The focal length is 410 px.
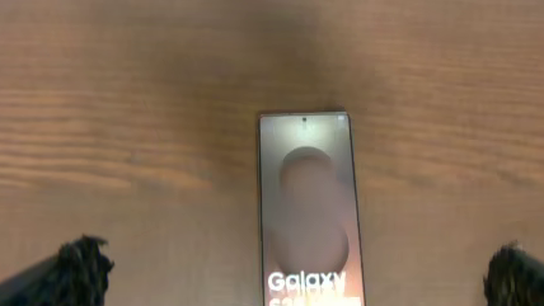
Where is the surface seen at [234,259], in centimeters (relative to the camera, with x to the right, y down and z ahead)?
(-2.8, 8.1, 32.3)

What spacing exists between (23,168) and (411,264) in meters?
0.31

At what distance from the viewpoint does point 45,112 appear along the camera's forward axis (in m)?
0.34

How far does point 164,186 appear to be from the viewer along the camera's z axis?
0.33m

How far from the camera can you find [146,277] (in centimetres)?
31.9

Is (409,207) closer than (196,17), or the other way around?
(409,207)

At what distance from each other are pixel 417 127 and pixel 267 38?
154 mm

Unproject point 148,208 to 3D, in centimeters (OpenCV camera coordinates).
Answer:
(-9.5, 4.3, 33.0)

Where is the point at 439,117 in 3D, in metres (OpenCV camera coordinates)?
(0.147, -0.031, 0.353)

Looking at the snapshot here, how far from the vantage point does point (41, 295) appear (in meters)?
0.08

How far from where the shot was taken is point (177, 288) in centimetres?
31.8

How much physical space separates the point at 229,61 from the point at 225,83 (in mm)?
21

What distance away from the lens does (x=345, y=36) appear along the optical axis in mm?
368

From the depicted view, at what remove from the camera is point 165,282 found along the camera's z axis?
319 millimetres

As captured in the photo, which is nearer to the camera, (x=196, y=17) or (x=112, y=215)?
(x=112, y=215)

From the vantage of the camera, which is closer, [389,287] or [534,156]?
[389,287]

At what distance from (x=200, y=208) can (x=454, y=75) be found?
25.2 centimetres

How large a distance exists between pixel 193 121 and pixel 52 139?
0.11 m

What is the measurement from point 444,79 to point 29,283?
14.08 inches

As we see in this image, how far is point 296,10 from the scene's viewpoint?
0.37 meters

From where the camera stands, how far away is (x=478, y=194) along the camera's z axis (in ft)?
1.11
